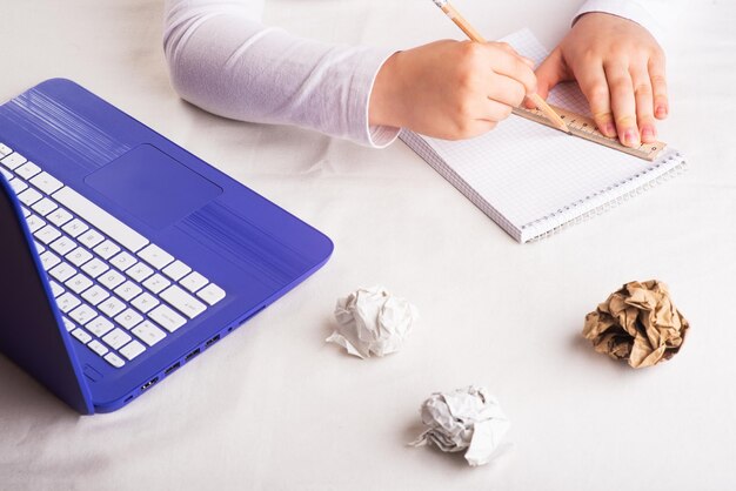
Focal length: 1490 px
Width across the brown crumpled paper ball at pixel (x=637, y=324), please. In millimeters, please. Just the number.
61
The white crumpled paper ball at pixel (x=463, y=423): how wide, in millimeters? Just the number.
48
For a 61 mm opening, is the spiral notebook at pixel (x=542, y=166) narrow enough? Yes or no?
No
What's the distance from my viewpoint to the spiral notebook at pixel (x=542, y=166), in millimeters? Just the number.
991
Judging from the image, how far is the brown crumpled paper ball at pixel (x=637, y=324) from the wooden ruler at pixel (x=591, y=132), in millimeters? Just the number.
186
what is distance of the brown crumpled paper ball at pixel (x=637, y=324) to the camera
In millimeters, please. Just the number.
878
Between the white crumpled paper ball at pixel (x=463, y=423) and the wooden ruler at pixel (x=591, y=132), what's closest to the camera?
white crumpled paper ball
